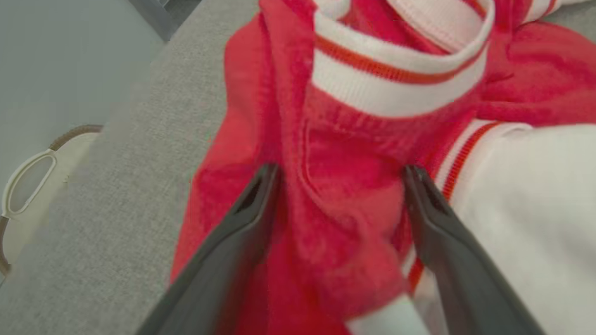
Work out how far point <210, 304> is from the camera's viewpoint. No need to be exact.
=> Approx. 0.07 m
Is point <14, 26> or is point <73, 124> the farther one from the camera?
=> Point <73, 124>
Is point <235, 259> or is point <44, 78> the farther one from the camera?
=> Point <44, 78>
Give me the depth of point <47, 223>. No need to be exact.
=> Approx. 0.19 m
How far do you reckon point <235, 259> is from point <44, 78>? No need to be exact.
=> Approx. 0.62 m
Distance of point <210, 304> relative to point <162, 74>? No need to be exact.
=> Approx. 0.19 m
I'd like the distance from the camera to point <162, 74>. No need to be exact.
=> Approx. 0.22 m
